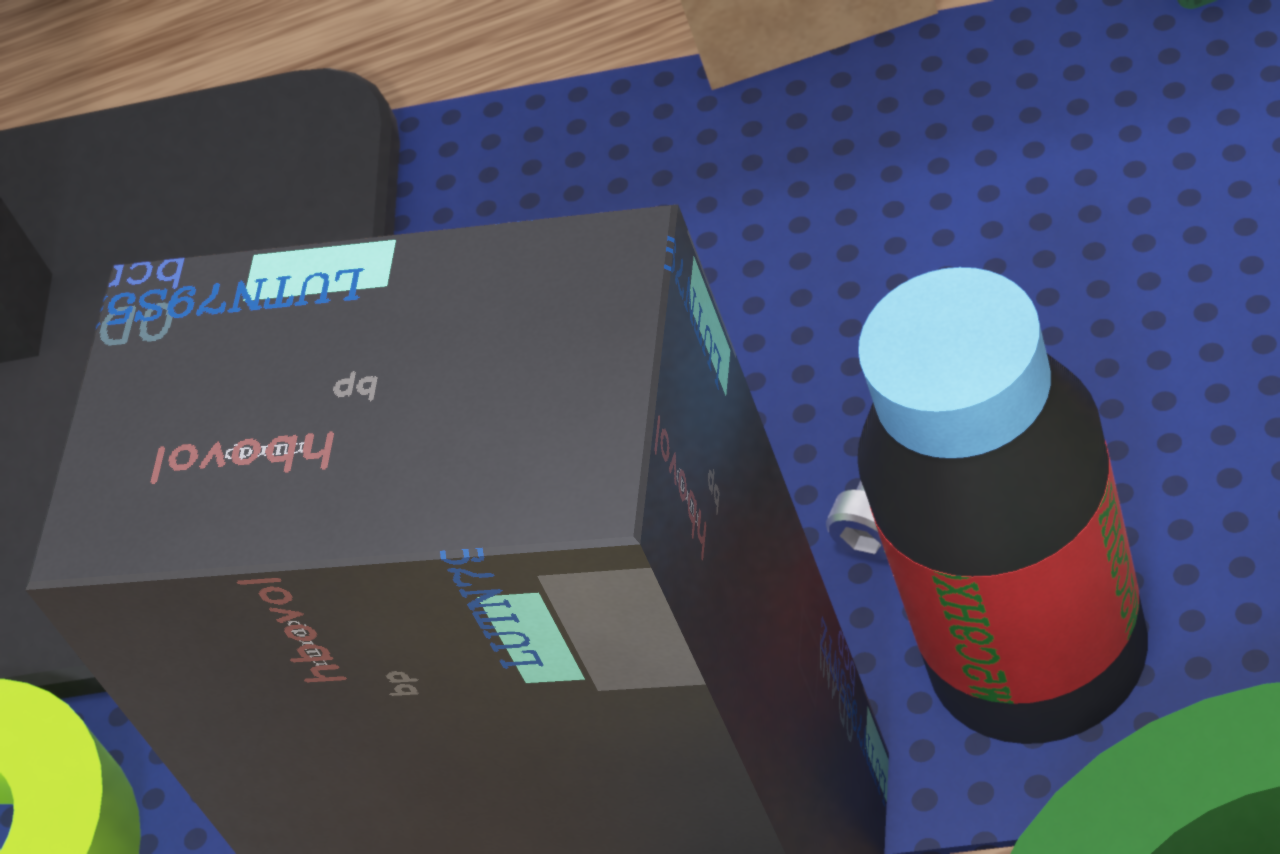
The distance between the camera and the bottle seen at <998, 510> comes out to 18 inches.
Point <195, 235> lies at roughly 25 inches from the camera.
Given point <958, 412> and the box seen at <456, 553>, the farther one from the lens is point <958, 412>.
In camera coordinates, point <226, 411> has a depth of 15 inches.
